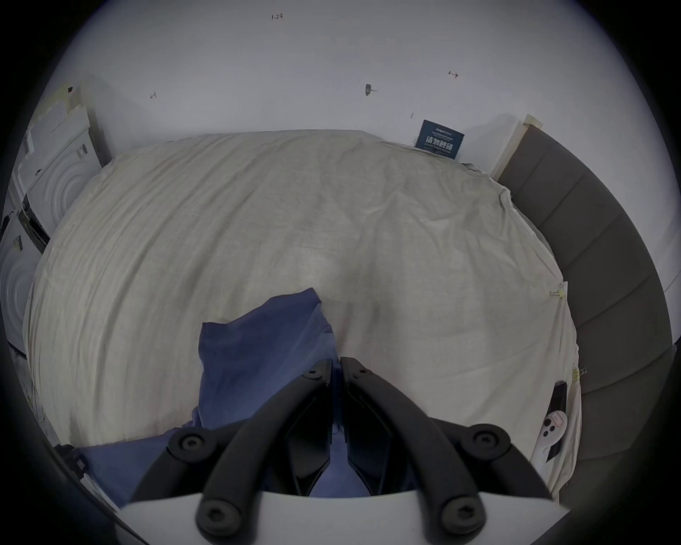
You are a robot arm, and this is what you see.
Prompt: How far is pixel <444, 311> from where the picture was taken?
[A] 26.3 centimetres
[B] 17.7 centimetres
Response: A

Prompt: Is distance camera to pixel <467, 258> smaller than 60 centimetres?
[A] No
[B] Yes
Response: B

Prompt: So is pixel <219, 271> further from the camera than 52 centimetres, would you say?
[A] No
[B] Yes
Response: A

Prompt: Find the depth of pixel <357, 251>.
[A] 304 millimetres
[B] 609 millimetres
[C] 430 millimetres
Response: A

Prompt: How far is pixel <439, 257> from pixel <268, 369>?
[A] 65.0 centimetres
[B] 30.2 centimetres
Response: B

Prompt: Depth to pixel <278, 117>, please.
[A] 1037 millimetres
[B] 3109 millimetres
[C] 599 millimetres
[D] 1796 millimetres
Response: C

